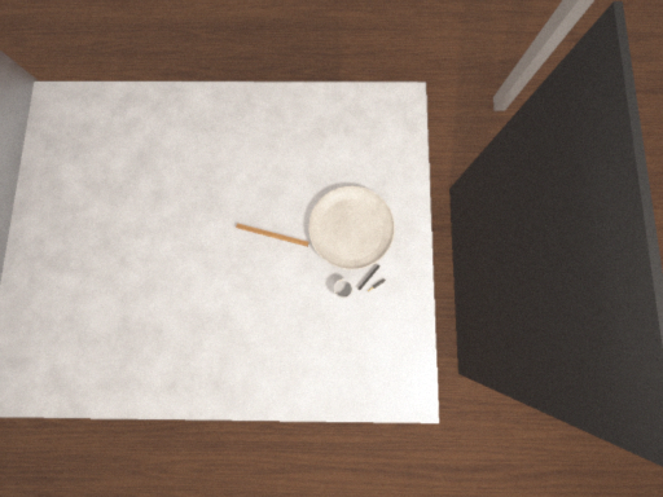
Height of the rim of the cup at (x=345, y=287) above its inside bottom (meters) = 0.034
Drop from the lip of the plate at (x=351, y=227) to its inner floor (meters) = 0.020
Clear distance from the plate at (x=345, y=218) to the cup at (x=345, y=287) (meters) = 0.027
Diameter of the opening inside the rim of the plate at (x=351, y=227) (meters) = 0.219
